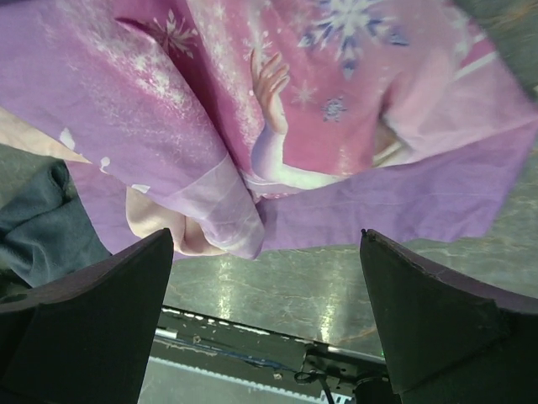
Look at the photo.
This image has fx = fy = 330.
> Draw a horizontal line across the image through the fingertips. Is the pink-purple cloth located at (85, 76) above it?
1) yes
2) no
1
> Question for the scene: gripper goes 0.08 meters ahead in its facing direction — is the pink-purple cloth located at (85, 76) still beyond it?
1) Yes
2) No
1
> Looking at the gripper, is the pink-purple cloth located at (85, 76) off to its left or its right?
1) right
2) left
2
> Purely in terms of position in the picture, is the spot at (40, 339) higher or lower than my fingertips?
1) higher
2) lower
2
